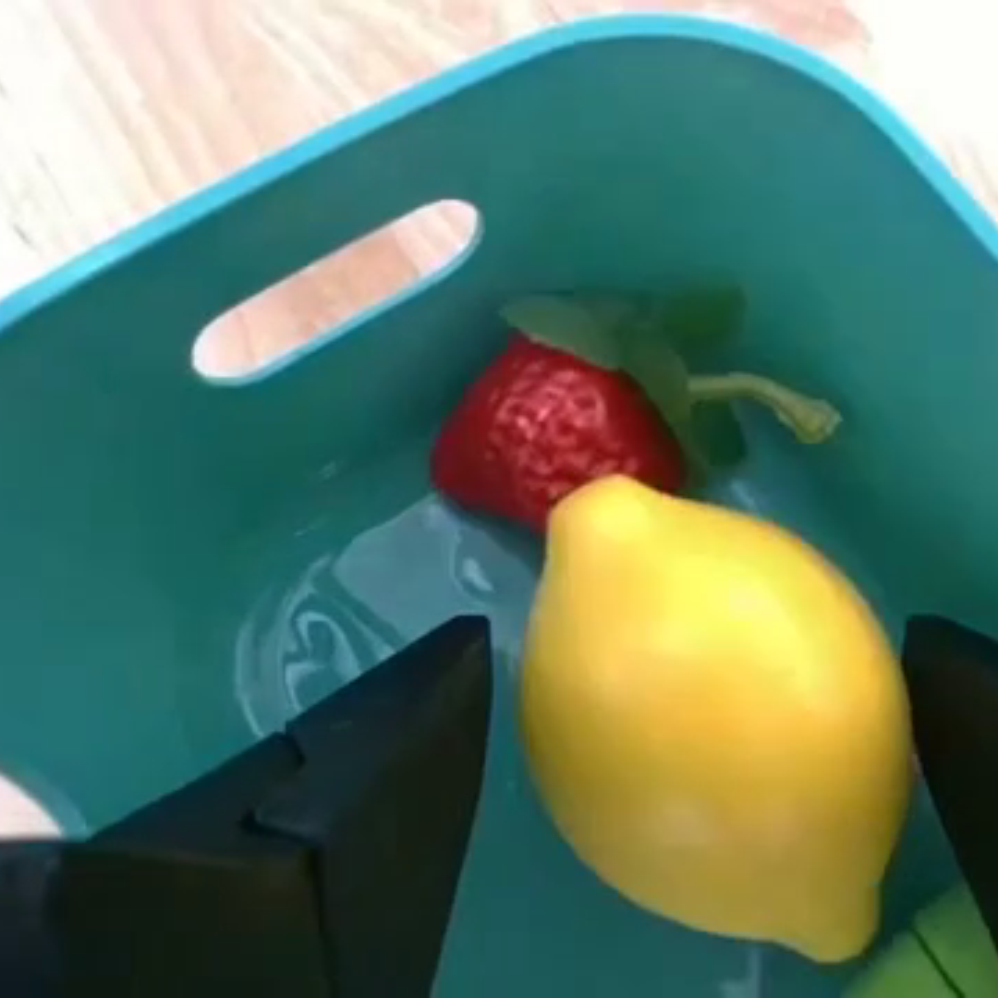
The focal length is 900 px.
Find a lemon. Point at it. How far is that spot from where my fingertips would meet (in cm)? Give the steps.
Where the fingertips would meet: at (708, 664), depth ≈ 11.0 cm
Lemon: at (708, 705), depth ≈ 9.2 cm
Ahead = object depth - fingertip depth = 9.2 - 11.0 = -1.8 cm
Right of the fingertips ≈ -0.2 cm
Down from the fingertips ≈ 0.1 cm
Straight-line distance = sqrt(ahead^2 + right^2 + down^2) = sqrt((-1.8)^2 + (-0.2)^2 + 0.1^2) = 1.8 cm
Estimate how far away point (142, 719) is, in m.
0.105
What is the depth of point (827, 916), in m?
0.099
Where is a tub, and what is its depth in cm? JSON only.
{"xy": [37, 528], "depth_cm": 8.9}
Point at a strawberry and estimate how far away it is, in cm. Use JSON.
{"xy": [539, 431], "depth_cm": 11.9}
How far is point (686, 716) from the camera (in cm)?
9.2
